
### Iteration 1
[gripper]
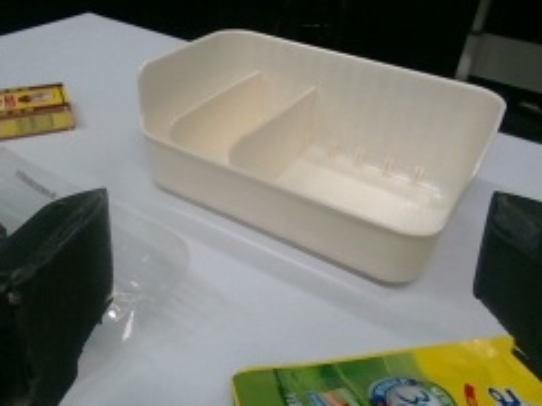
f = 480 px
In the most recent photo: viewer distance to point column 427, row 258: 29.4 centimetres
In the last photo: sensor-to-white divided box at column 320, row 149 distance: 42.4 centimetres

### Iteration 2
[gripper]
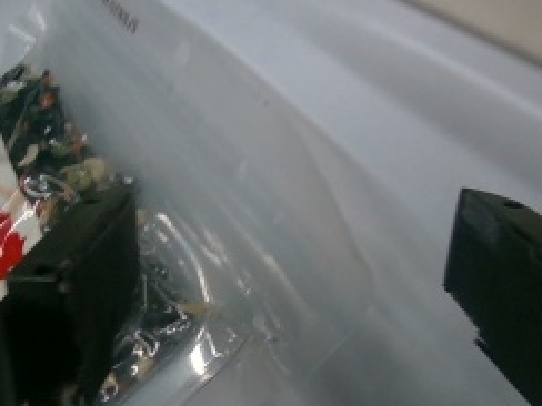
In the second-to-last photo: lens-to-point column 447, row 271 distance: 32.7 centimetres
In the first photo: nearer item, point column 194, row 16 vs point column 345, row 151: point column 345, row 151

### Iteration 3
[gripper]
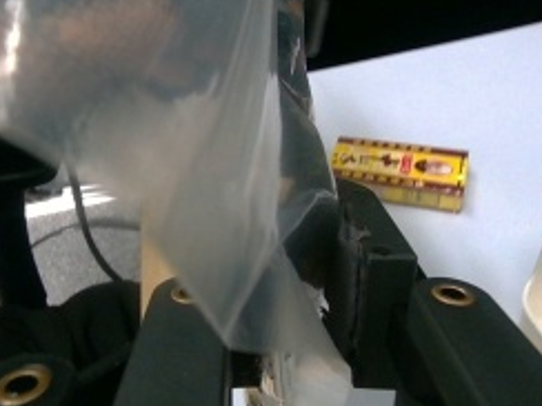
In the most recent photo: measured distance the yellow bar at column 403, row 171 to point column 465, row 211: 6.2 centimetres

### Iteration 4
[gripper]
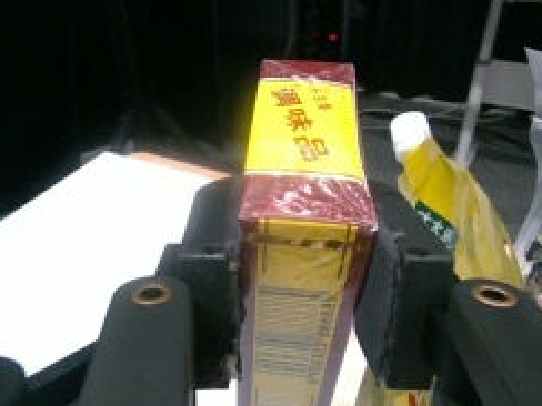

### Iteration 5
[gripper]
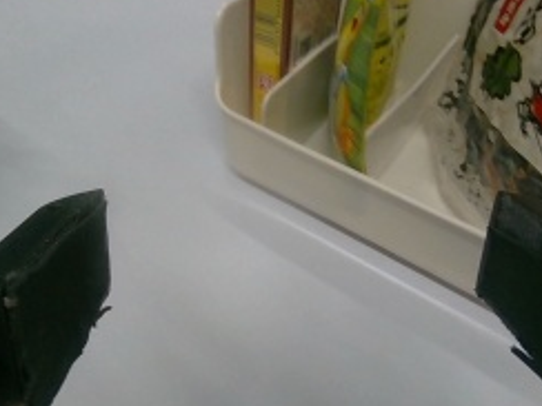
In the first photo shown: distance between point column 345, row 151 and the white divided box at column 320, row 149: 2.1 centimetres
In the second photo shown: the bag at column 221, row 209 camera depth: 15.2 centimetres
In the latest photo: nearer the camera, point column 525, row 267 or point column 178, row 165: point column 525, row 267
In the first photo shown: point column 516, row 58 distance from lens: 161.8 centimetres
